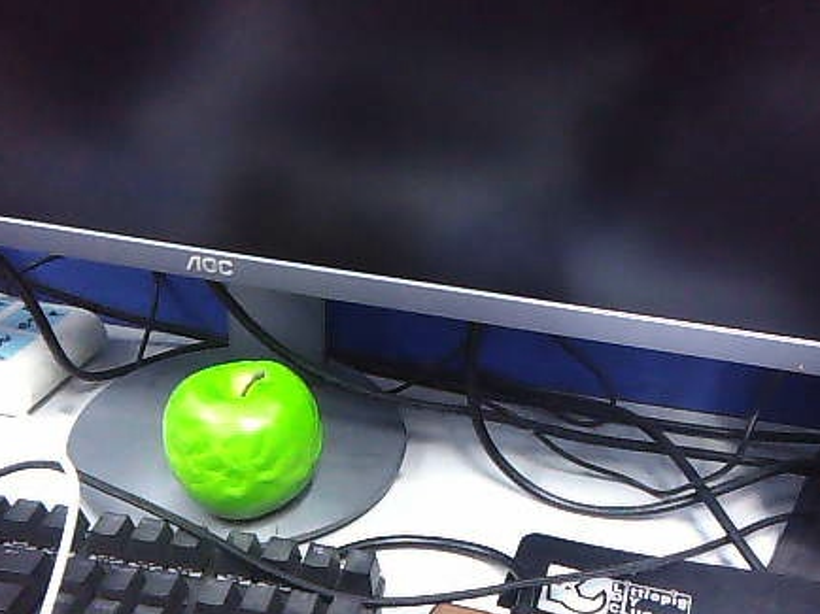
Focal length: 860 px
Q: So how far away from us is the green apple at (242, 420) in this picture? Report lengths in inches. A rough figure will do.
A: Close to 16 inches.
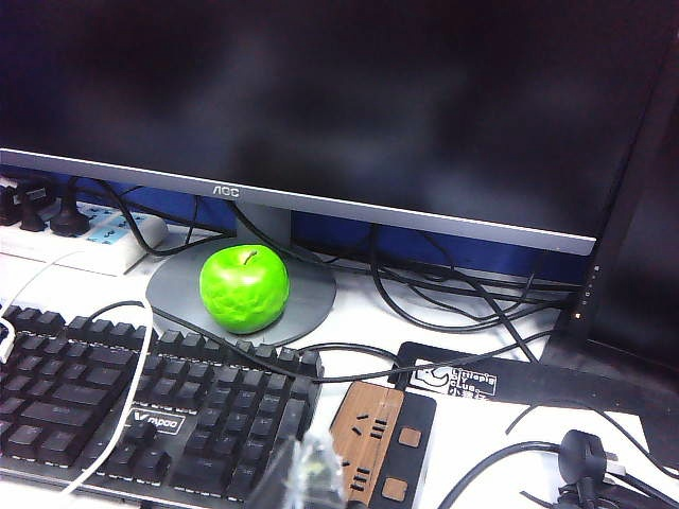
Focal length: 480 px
Q: So how far away from us is the keyboard at (210, 418) in this picture? Report lengths in inches. A rough figure will do.
A: Close to 13 inches.
